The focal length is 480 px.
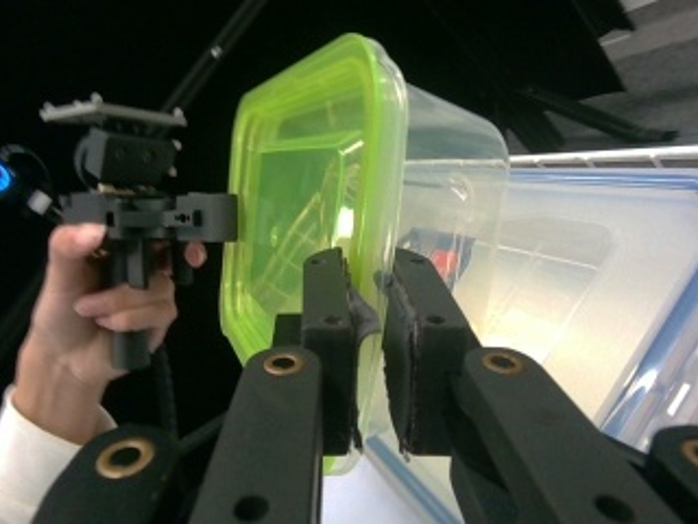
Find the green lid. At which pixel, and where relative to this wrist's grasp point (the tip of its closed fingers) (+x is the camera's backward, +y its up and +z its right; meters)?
(299, 186), offset (-0.080, 0.037, -0.023)

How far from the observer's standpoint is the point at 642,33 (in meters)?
1.531

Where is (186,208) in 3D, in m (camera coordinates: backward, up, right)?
(-0.237, 0.027, -0.083)

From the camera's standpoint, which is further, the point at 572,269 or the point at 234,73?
the point at 234,73

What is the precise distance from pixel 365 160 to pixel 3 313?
3.861 feet

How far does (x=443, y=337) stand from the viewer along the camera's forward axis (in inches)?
3.08

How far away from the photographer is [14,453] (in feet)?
1.014

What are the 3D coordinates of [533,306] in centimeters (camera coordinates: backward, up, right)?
(-14.8, -1.4, 5.6)

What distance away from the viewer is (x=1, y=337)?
38.58 inches

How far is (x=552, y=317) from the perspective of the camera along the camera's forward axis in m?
0.142

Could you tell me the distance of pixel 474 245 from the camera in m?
0.160

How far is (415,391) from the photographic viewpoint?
79 mm

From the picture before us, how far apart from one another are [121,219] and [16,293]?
98.5 centimetres

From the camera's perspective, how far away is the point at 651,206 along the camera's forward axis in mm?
141

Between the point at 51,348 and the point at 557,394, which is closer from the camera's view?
the point at 557,394

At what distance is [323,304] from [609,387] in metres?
0.081

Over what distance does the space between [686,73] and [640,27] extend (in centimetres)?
33.4
